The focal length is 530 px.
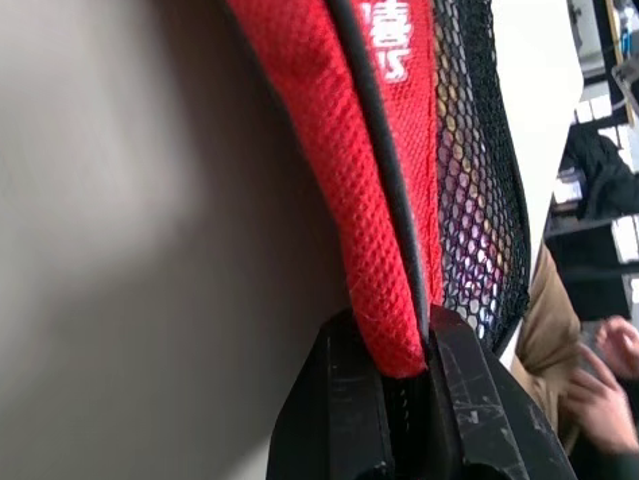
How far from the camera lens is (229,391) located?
8.9 centimetres

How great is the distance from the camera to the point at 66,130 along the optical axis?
0.248 feet

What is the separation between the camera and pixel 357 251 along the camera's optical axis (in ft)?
0.227

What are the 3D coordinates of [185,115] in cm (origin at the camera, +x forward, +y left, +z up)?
(9.0, 2.2, 2.1)

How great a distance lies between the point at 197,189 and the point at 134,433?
40mm

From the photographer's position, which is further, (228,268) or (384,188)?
(228,268)

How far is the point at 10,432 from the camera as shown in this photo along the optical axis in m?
0.066

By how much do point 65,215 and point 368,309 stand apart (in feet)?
0.143

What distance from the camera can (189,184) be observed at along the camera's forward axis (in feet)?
0.292

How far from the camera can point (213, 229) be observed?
0.298 feet

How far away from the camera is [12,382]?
0.067m

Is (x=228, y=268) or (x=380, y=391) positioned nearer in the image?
(x=380, y=391)

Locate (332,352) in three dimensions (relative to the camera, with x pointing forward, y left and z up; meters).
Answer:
(0.071, -0.002, -0.015)

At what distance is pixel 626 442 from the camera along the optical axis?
81.0 centimetres

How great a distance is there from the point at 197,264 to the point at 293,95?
1.34 inches

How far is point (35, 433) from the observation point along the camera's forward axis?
68mm

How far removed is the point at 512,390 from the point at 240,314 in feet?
0.153

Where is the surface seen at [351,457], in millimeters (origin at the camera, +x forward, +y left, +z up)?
(59, -4, -25)

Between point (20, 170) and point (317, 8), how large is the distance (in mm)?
43

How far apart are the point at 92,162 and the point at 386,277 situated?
45mm
